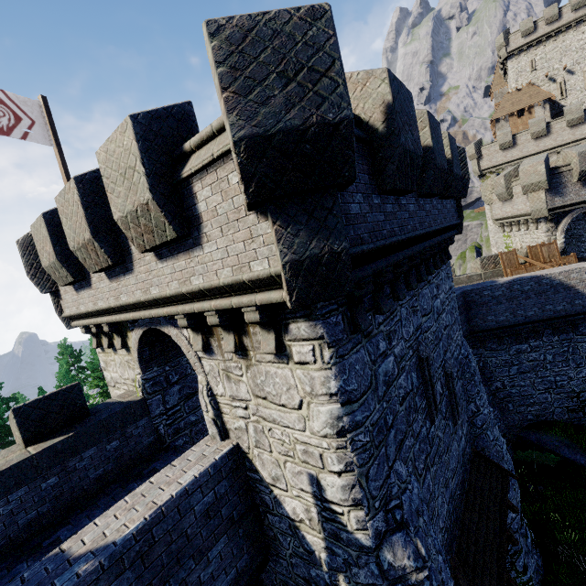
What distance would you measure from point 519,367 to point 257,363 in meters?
19.3

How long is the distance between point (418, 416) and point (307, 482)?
3.20 metres

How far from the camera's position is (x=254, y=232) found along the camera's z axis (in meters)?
3.92

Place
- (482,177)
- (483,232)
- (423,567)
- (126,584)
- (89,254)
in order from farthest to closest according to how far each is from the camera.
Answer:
(483,232), (482,177), (89,254), (423,567), (126,584)

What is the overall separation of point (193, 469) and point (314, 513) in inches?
94.3

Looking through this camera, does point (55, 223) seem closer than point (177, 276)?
No

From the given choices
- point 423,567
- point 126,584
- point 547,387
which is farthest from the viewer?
point 547,387

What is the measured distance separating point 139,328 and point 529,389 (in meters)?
21.6

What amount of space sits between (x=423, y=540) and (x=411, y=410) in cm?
224

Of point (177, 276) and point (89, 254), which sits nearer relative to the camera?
point (177, 276)

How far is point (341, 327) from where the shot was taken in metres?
4.56

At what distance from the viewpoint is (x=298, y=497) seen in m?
5.44

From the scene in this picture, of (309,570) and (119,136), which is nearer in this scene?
(119,136)

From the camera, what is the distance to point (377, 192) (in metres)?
5.02

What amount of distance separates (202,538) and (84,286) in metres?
6.82

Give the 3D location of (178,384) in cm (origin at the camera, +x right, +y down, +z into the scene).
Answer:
(-355, 281, 905)

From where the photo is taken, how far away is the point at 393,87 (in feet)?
15.1

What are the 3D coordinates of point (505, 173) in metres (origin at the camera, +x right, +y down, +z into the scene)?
(15.68, -8.80, 21.58)

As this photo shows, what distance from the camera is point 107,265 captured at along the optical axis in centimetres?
629

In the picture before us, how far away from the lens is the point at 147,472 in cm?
762

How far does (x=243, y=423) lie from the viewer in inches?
234

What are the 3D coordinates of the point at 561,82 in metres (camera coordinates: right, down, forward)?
(36.37, -28.44, 39.66)

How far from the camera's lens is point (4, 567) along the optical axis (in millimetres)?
5703
